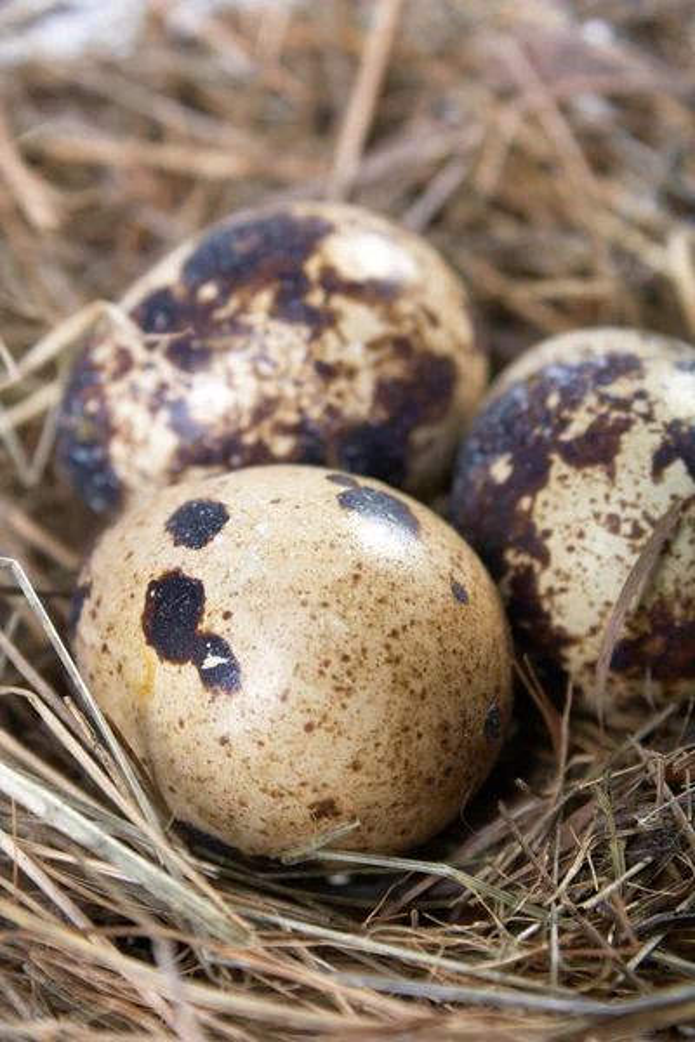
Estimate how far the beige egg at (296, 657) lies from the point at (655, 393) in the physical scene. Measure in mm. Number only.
34
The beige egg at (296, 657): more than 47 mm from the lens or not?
yes
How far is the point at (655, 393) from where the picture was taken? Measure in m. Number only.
0.112
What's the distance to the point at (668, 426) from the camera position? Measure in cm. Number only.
11.0
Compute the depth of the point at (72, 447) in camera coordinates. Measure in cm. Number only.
12.5
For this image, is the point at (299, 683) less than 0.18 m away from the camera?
yes
